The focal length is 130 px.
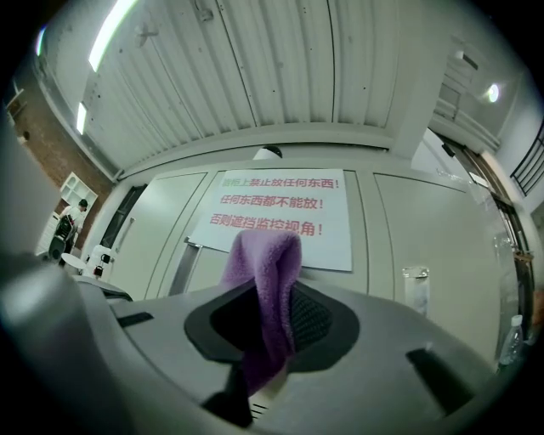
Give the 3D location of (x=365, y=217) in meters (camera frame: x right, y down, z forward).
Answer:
(0.116, 0.005, 0.142)

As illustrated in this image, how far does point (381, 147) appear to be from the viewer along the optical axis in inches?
32.44

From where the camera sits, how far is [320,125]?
0.951 metres

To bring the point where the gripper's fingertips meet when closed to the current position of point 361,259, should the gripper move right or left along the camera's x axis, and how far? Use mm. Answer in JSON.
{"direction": "right", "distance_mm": 102}

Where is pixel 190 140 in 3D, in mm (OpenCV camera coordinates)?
(-1081, -960, 1394)

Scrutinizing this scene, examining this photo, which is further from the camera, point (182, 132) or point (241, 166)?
point (182, 132)

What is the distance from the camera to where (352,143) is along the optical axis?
891 mm

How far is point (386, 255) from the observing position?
113 millimetres

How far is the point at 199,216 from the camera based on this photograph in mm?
196

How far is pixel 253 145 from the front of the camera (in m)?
1.133

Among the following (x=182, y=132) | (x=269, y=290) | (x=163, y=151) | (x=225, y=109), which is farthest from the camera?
(x=163, y=151)

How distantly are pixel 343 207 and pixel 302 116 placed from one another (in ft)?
3.952

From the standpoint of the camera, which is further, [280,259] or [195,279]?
[195,279]

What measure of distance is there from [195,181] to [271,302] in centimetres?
27.6

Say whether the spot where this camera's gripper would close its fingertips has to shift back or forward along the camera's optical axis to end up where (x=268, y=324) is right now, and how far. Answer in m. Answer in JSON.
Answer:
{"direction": "back", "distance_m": 0.021}

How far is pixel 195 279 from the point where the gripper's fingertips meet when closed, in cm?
10.4

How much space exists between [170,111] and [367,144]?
210.0cm

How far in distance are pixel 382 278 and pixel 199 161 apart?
5.845 feet

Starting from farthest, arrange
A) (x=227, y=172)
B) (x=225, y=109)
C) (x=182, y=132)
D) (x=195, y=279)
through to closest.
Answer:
(x=182, y=132) > (x=225, y=109) > (x=227, y=172) > (x=195, y=279)

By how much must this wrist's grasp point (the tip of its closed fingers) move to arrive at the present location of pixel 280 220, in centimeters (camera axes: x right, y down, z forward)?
(1.6, -4.4, 5.5)

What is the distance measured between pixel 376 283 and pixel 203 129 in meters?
1.817

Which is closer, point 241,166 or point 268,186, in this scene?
point 268,186

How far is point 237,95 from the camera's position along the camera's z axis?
2.946 feet

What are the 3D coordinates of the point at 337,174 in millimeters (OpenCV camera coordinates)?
(101, -61, 184)

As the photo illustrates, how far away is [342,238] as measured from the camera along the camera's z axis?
0.133 meters

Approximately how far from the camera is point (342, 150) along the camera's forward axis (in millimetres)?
918

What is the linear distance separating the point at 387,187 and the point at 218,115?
1560 millimetres
